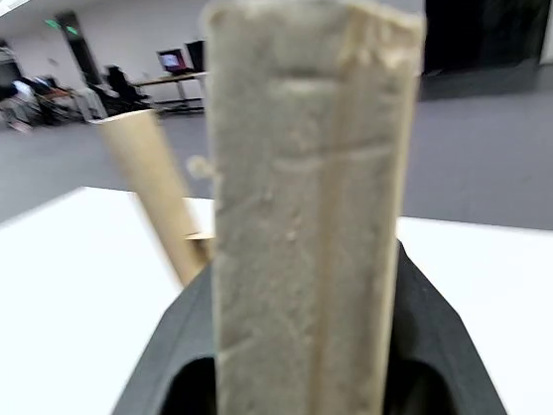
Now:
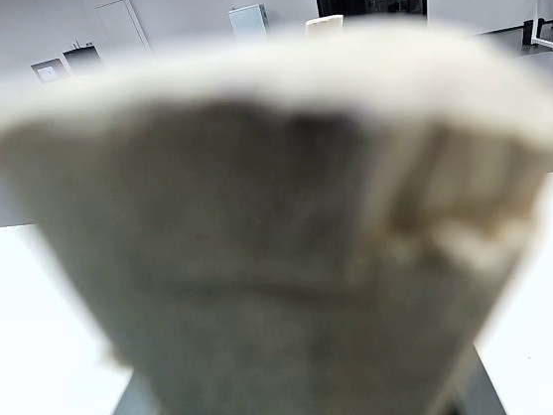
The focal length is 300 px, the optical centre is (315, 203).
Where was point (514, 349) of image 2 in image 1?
out of view
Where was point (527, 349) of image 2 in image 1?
out of view
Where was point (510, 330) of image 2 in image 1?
out of view
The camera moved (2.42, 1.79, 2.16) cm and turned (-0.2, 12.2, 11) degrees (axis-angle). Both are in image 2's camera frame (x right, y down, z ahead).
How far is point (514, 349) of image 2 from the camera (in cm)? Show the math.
In image 1: out of view, so can't triangulate
Estimated depth ≈ 20.6 cm
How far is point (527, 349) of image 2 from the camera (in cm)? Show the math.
In image 1: out of view, so can't triangulate
Estimated depth ≈ 20.5 cm
